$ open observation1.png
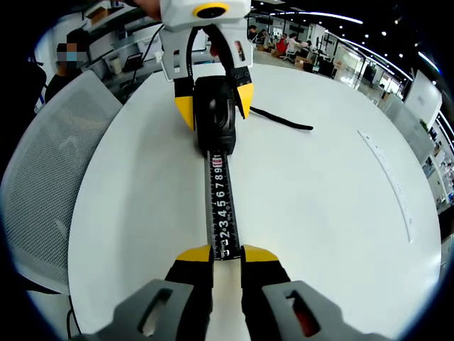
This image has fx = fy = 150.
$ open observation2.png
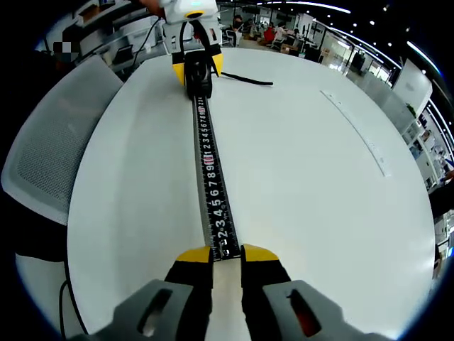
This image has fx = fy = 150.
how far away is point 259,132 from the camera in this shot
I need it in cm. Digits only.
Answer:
21.0
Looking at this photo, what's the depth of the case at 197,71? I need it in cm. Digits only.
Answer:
20.2
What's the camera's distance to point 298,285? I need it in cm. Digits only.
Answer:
5.4
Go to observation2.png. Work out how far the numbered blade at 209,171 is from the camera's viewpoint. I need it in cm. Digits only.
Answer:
15.4
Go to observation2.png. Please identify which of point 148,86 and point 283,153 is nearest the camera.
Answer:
point 283,153
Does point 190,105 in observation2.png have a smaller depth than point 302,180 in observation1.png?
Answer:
no
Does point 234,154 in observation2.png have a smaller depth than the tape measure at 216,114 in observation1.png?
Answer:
no
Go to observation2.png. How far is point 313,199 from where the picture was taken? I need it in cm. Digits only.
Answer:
16.1
